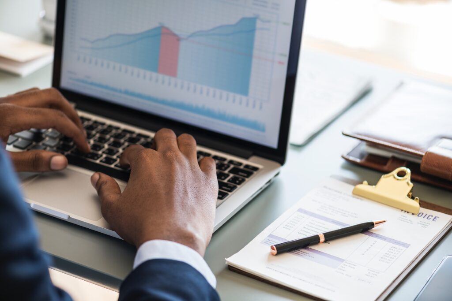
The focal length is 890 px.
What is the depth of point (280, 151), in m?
0.96
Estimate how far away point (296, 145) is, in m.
1.04
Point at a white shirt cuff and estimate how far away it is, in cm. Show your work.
Pixel: (174, 255)
Endpoints: (139, 247), (214, 276)
Size in pixels = √((214 − 139)² + (276 − 247)²) = 80 px
Actual size ≈ 6.8 cm
Depth = focal length × actual size ÷ size in pixels = 890 × 6.8 ÷ 80 = 75.7 cm
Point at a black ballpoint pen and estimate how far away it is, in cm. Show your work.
Pixel: (324, 237)
Endpoints: (269, 251), (385, 221)
Size in pixels = √((385 − 269)² + (251 − 221)²) = 120 px
Actual size ≈ 11.2 cm
Depth = focal length × actual size ÷ size in pixels = 890 × 11.2 ÷ 120 = 83.1 cm
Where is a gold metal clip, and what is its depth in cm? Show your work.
Pixel: (391, 191)
Endpoints: (355, 186), (418, 198)
Size in pixels = √((418 − 355)² + (198 − 186)²) = 64 px
Actual size ≈ 6.6 cm
Depth = focal length × actual size ÷ size in pixels = 890 × 6.6 ÷ 64 = 91.8 cm
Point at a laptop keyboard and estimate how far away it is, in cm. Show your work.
Pixel: (114, 149)
Endpoints: (11, 136), (253, 174)
Size in pixels = √((253 − 11)² + (174 − 136)²) = 245 px
Actual size ≈ 26.6 cm
Depth = focal length × actual size ÷ size in pixels = 890 × 26.6 ÷ 245 = 96.6 cm
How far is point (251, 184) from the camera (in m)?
0.92
